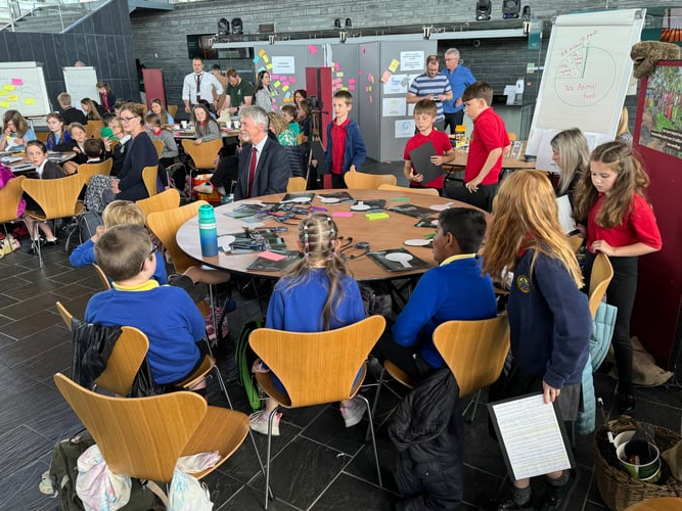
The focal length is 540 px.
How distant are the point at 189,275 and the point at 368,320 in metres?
1.51

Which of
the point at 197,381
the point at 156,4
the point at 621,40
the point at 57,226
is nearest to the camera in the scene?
the point at 197,381

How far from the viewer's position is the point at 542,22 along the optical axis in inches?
332

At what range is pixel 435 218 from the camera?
11.1ft

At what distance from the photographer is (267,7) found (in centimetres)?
1287

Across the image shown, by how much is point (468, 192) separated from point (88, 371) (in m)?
3.08

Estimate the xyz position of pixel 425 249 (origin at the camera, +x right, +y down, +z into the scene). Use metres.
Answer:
(0.45, -0.03, 2.83)

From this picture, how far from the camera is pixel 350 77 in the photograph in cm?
906

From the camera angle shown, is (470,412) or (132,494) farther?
(470,412)

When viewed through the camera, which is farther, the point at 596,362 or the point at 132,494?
the point at 596,362

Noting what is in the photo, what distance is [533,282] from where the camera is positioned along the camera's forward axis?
1834 millimetres

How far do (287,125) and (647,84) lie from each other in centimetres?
353

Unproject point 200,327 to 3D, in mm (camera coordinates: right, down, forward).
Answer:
(-588, 302, 2259)

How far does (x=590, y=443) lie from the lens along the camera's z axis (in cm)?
251

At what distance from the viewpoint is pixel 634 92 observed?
809 cm

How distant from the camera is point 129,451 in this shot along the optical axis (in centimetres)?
157

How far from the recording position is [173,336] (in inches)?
83.4

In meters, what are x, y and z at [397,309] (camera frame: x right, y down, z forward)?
(0.37, 0.35, 3.51)

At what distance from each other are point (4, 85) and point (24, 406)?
281 inches

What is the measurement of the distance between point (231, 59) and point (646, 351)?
13.0 m

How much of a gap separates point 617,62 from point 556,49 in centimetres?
63

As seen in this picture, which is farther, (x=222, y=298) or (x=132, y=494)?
(x=222, y=298)

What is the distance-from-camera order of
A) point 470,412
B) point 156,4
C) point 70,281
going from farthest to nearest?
point 156,4 > point 70,281 > point 470,412
